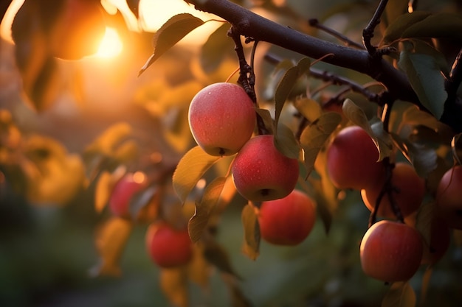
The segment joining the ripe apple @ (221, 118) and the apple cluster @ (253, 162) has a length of 53 mm.
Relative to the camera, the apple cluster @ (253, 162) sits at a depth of 772 mm.
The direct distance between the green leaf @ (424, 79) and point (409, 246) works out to 186 mm.
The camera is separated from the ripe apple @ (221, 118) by 766 mm.
